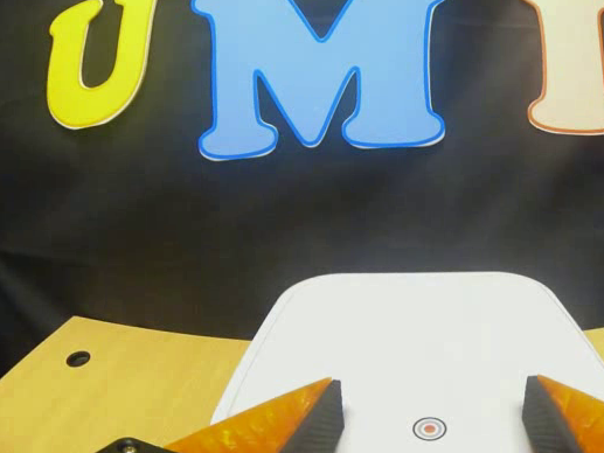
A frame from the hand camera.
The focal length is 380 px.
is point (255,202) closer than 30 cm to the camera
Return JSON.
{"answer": false}
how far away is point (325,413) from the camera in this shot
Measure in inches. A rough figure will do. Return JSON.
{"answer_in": 5}
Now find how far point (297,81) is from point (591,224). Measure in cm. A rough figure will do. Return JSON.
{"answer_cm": 50}
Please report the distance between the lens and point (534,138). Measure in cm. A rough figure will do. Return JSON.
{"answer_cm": 42}
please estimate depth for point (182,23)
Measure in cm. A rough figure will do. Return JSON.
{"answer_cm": 48}
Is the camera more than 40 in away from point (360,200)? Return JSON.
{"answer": false}
